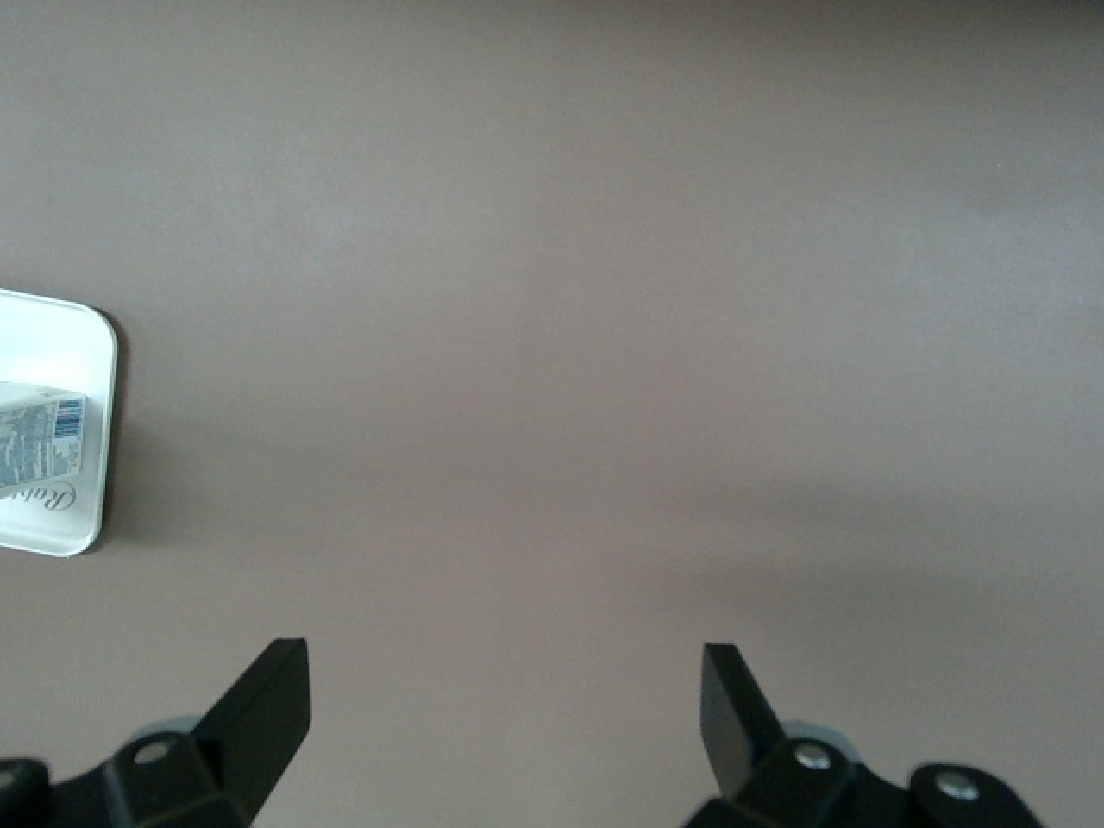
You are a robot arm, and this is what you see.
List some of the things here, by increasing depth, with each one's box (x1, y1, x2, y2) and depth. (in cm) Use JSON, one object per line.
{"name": "white box", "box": [0, 381, 85, 497], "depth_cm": 51.6}
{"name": "white plastic tray", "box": [0, 288, 117, 557], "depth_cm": 55.1}

